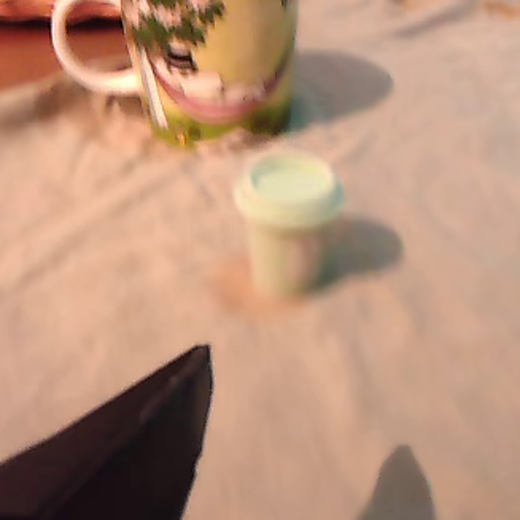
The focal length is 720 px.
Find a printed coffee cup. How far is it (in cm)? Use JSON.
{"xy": [204, 34], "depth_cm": 29.6}
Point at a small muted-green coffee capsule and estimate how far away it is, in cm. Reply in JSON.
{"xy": [288, 223], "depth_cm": 22.2}
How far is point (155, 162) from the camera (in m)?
0.316
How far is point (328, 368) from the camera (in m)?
0.220
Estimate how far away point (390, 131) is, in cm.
35.4
